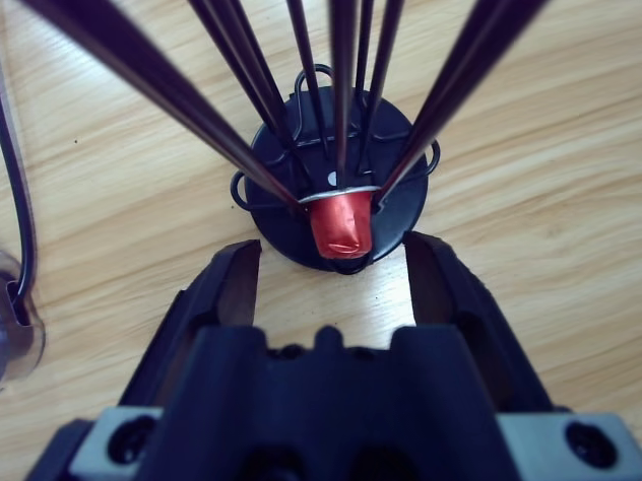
(1) how far away is the surface at column 562, row 16 from the camera in this shot
Solution: 18.6 centimetres, roughly.
(2) camera to the surface at column 40, row 257 distance pls
Solution: Roughly 20.3 centimetres.
(3) So how far away from us is the surface at column 528, row 108 in this picture?
Solution: The depth is 18.6 centimetres.
